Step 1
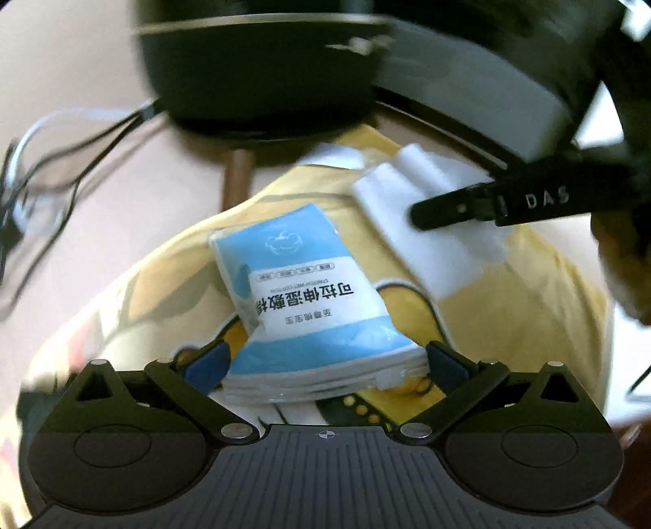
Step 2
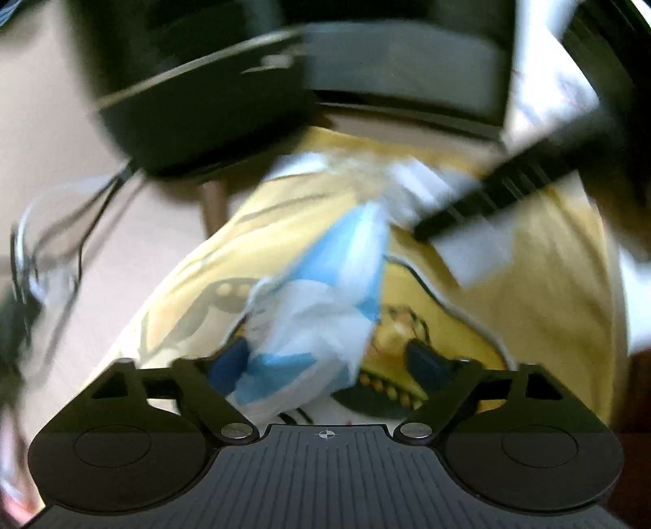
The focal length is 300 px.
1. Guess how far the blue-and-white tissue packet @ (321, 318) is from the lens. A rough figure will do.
12 cm
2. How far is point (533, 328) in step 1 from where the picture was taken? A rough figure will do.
20 cm
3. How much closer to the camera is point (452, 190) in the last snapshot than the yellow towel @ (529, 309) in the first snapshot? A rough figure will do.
4 cm
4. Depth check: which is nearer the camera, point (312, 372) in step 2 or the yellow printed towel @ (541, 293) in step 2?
point (312, 372) in step 2
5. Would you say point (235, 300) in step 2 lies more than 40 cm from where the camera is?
no
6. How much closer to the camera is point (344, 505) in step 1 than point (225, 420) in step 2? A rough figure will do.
2 cm
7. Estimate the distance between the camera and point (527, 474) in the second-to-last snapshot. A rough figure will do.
4 cm
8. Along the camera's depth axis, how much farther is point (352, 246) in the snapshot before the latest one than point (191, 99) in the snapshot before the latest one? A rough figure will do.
6 cm
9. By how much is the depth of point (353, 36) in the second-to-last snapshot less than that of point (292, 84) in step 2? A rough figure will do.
5 cm
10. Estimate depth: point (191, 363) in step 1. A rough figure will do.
10 cm
